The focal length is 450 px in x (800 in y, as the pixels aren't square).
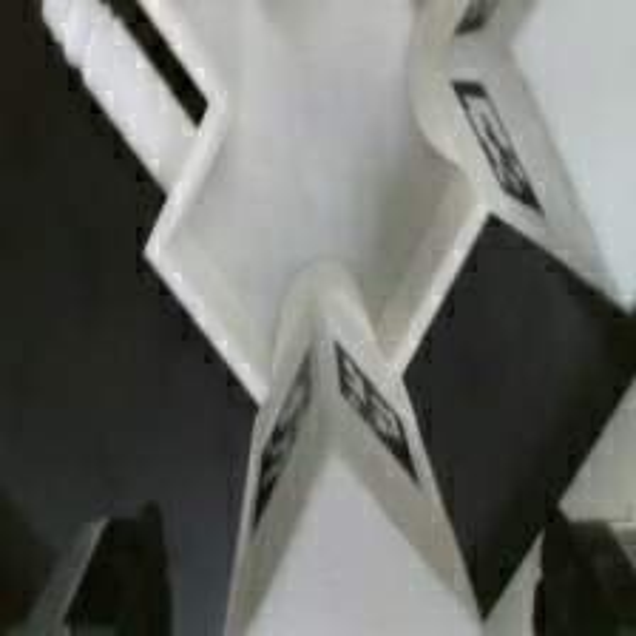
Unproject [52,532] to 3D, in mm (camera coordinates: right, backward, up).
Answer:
(-103, -172, -47)

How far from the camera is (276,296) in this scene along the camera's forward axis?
16.0 centimetres

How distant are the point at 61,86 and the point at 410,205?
0.390 ft

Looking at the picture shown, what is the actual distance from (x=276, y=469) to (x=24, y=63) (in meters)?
0.121

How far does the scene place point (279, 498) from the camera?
8.3 cm

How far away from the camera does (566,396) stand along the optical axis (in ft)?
0.566

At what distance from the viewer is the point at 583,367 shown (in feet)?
0.561

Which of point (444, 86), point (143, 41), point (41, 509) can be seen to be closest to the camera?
point (444, 86)

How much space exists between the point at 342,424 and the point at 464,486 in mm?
114

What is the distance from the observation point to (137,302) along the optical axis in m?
0.160

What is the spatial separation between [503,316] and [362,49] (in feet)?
0.249

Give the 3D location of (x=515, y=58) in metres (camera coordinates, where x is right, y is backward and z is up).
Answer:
(0.028, -0.066, 0.021)

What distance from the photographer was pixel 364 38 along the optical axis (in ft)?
0.486

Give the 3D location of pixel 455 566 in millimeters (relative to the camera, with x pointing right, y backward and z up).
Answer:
(24, -81, -26)

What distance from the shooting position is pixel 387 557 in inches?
2.84

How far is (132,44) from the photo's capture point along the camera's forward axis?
134 millimetres

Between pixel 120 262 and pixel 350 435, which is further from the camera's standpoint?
pixel 120 262

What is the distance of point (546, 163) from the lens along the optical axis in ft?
0.244

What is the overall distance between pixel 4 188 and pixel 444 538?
0.507 feet

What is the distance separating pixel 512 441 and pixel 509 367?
0.017 m

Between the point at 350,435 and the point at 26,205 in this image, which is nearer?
the point at 350,435

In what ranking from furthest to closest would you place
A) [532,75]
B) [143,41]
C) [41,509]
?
[41,509], [143,41], [532,75]

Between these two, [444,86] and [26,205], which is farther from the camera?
[26,205]
